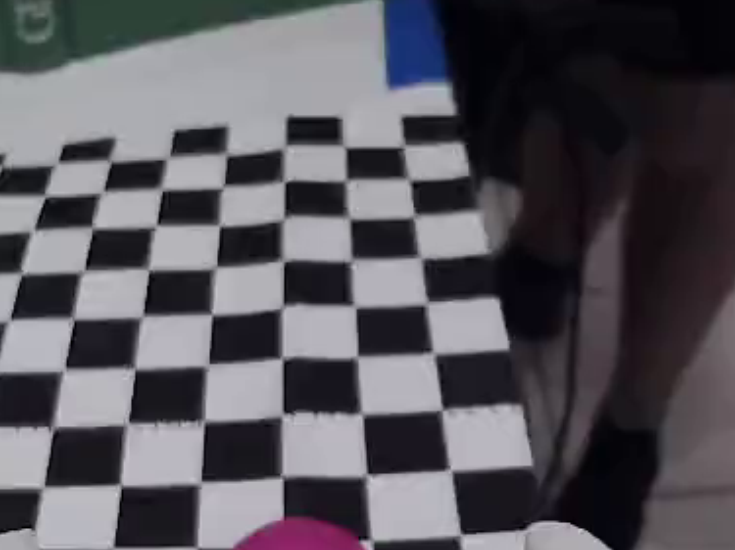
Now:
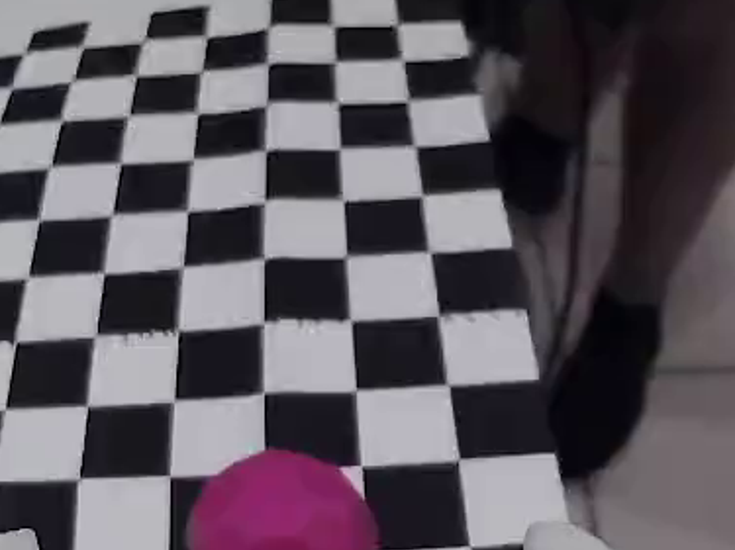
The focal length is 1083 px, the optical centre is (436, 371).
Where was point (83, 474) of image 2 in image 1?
[116, 545]
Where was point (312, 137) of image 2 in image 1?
[326, 249]
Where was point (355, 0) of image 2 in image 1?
[364, 123]
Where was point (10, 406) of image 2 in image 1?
[48, 484]
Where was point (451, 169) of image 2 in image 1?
[454, 280]
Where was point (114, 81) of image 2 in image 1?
[142, 193]
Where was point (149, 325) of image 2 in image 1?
[178, 416]
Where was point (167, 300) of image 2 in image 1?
[194, 394]
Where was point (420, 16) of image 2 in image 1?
[425, 138]
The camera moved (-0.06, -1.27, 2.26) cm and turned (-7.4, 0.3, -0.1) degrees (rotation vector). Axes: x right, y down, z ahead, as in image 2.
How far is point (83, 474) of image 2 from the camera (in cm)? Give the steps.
In image 1: (116, 545)
Lens distortion: too large to triangulate
Depth by eye ~ 21.6 cm
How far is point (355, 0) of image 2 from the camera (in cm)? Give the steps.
In image 1: (364, 123)
Lens distortion: too large to triangulate
Depth by eye ~ 32.8 cm
